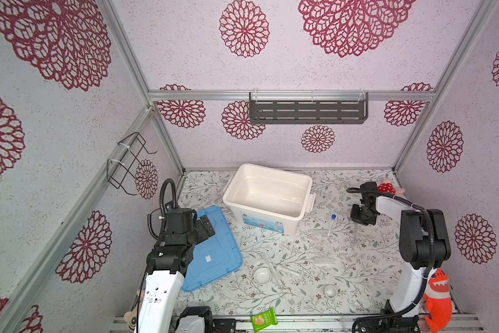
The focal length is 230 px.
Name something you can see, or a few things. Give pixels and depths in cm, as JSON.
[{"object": "white plastic storage bin", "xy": [263, 201], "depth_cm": 110.5}, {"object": "green snack packet", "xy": [260, 321], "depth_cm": 76.4}, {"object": "aluminium front rail", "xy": [291, 331], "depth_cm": 76.8}, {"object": "white round dish small", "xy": [330, 291], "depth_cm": 82.9}, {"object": "white round dish large", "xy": [262, 275], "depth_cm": 86.5}, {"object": "clear glass test tube", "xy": [281, 268], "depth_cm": 88.4}]
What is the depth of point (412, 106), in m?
1.015
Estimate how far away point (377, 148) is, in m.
1.187
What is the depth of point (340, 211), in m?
1.071
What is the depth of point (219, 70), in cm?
88.6
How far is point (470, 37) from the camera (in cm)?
77.7
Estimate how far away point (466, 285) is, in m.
0.832
